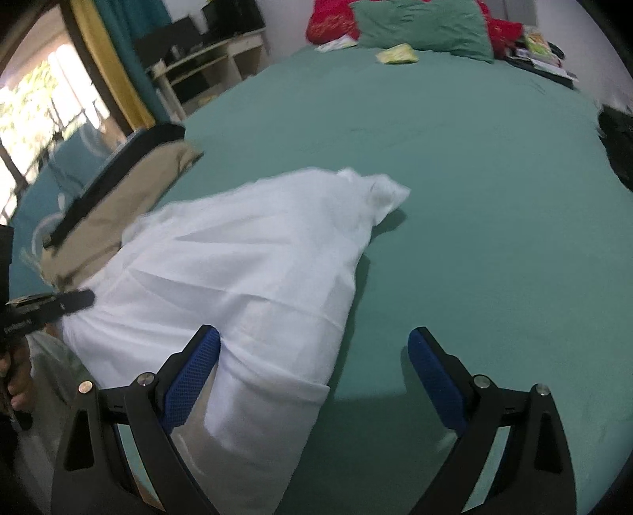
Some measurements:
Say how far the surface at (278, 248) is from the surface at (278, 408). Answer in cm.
Roughly 8.1 centimetres in a straight line.
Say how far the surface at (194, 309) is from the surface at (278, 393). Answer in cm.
Roughly 7.0 centimetres in a straight line.
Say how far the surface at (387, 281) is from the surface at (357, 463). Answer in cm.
Roughly 11.3 centimetres in a straight line.
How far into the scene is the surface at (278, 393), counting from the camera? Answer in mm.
Its depth is about 97 millimetres.
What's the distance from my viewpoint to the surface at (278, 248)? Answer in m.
I'd say 0.129 metres.
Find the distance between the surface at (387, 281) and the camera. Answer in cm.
Estimated at 15.2 centimetres.
